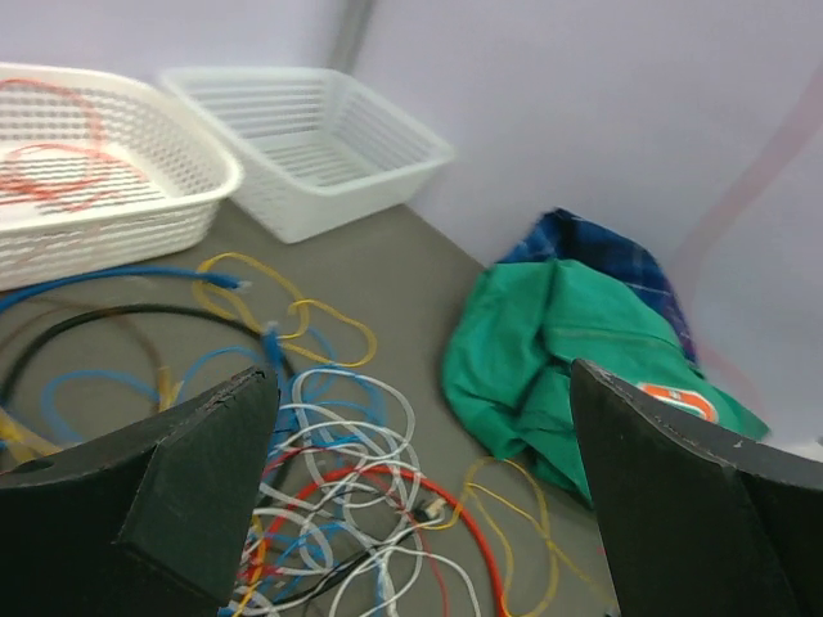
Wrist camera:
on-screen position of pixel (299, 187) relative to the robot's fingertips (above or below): Above.
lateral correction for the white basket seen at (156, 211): Left.
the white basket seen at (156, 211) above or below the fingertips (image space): Above.
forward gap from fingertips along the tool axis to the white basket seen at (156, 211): 25.4 cm.
